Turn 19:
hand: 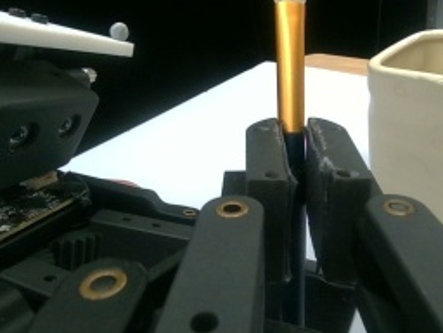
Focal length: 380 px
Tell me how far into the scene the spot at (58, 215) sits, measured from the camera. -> About 12.2 cm
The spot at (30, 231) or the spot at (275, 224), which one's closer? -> The spot at (275, 224)
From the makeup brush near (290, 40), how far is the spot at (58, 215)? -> About 8.7 cm
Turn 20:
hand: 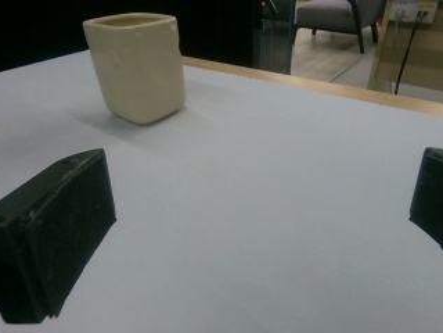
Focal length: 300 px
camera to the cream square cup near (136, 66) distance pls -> About 31.6 cm
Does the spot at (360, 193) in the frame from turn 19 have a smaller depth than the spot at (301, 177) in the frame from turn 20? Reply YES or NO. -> YES
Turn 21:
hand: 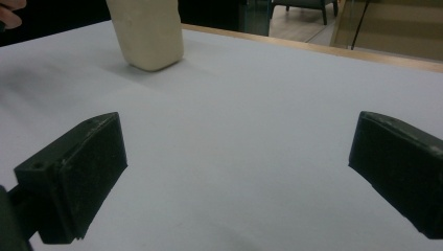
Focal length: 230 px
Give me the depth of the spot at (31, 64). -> About 40.3 cm
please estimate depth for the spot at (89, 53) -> About 43.2 cm
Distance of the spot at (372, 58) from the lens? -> About 40.6 cm
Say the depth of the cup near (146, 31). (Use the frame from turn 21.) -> About 31.1 cm
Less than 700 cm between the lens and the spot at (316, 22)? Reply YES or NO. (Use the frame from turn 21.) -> YES
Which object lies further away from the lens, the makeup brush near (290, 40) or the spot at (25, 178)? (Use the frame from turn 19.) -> The spot at (25, 178)
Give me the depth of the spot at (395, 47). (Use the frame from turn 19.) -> About 23.0 cm
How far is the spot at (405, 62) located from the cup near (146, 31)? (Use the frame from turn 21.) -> About 42.2 cm
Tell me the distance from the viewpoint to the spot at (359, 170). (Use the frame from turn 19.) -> About 8.1 cm
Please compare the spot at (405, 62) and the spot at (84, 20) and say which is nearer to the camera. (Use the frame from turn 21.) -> The spot at (405, 62)
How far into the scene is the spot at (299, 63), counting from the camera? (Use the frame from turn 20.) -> About 283.2 cm
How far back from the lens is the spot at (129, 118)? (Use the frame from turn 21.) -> About 25.8 cm
